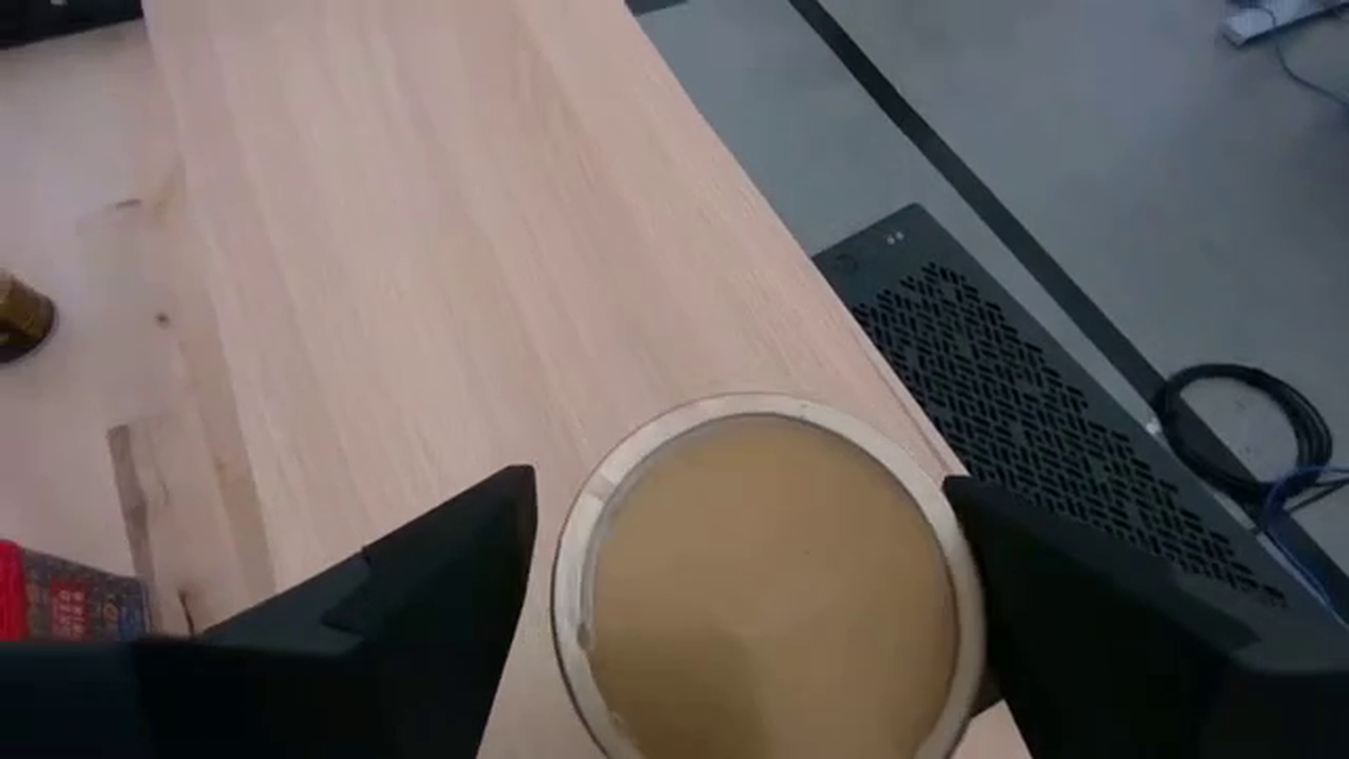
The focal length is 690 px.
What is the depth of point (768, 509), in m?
0.093
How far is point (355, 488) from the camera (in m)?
0.204
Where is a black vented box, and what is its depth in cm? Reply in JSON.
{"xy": [991, 317], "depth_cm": 64.6}
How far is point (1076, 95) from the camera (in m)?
1.669
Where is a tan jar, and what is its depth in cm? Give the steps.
Position in the image: (770, 580)
Endpoints: (553, 575), (976, 575)
Span in pixels = 976 − 553 = 423 px
True span ≈ 5.7 cm
Distance = focal length × true span / span in pixels = 690 × 5.7 / 423 = 9.3 cm
